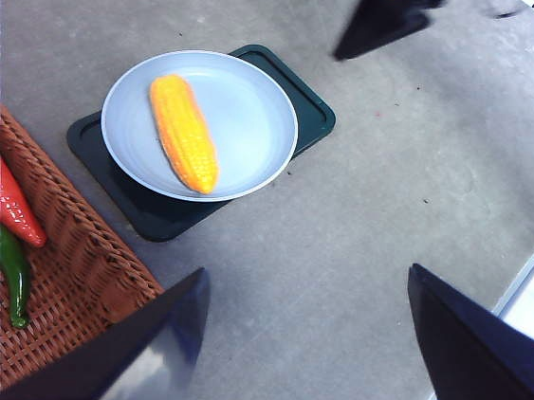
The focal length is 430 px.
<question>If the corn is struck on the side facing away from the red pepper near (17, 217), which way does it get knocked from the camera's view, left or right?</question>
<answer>left</answer>
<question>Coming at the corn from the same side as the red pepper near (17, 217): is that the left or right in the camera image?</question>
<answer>left</answer>
